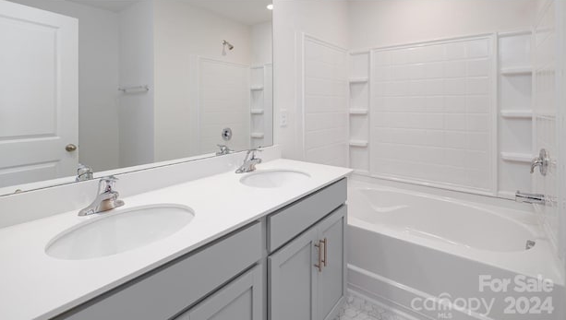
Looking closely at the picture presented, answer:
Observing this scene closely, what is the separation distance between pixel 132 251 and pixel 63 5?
946 millimetres

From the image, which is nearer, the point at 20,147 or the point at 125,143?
the point at 20,147

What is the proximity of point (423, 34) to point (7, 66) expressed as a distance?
9.01 feet

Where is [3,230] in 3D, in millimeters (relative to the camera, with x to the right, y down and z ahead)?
(-855, 214, 906)

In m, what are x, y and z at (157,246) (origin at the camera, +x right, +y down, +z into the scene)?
(-0.33, 0.23, 0.78)

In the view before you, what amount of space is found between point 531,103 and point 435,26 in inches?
37.1

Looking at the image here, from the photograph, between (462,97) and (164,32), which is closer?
(164,32)

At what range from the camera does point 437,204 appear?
2.52 m

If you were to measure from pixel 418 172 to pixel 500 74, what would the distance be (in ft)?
3.16

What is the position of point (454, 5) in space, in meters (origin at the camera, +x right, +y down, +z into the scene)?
(1.36, -1.22, 2.42)

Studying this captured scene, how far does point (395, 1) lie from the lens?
106 inches

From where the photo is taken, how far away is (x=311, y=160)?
2.52 metres

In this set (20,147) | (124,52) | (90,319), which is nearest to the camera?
(90,319)

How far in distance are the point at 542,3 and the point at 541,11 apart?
0.07 metres

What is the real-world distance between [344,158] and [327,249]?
1.65 meters

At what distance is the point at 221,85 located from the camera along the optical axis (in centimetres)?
176

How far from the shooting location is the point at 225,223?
3.07 ft

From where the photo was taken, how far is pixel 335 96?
9.23 ft

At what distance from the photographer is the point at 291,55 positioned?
2.25 metres

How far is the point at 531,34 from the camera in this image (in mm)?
2115

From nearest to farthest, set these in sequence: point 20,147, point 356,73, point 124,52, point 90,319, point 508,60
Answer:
point 90,319 < point 20,147 < point 124,52 < point 508,60 < point 356,73

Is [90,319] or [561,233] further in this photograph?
[561,233]

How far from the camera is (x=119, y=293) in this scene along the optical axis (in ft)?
2.12
